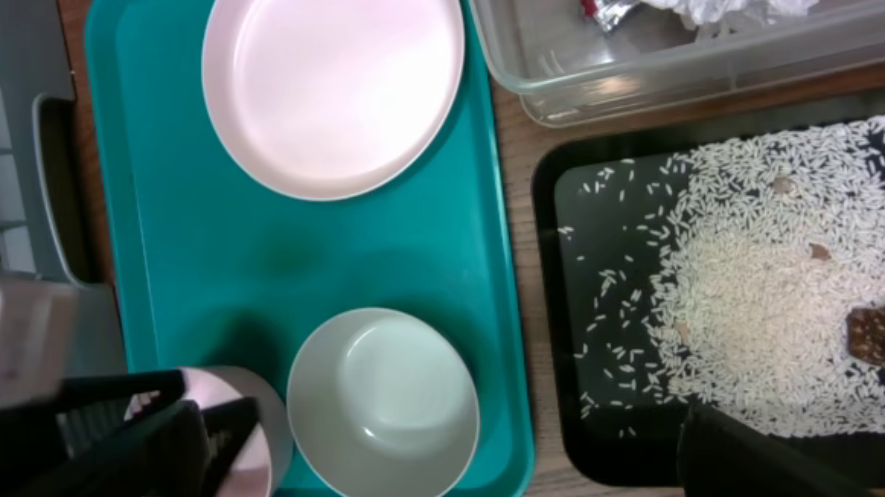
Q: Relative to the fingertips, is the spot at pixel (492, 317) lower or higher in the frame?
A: In the frame, the spot at pixel (492, 317) appears higher than the fingertips.
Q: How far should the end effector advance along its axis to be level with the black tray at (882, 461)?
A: 121 millimetres more.
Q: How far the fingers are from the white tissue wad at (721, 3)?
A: 230 millimetres from the fingertips.
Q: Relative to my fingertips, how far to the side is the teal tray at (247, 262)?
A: Maybe 144 millimetres to the left.
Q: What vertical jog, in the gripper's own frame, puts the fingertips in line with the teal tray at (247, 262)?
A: The gripper's vertical error to the teal tray at (247, 262), expressed in its own frame, is 90 millimetres down.
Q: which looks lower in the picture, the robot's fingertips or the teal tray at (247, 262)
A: In the picture, the robot's fingertips appear lower than the teal tray at (247, 262).
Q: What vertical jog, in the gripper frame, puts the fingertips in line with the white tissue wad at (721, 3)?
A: The up/down move of the end effector in its own frame that lines it up with the white tissue wad at (721, 3) is 80 millimetres up.
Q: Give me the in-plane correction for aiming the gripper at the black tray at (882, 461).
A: Go 235 millimetres to the right and 140 millimetres down.
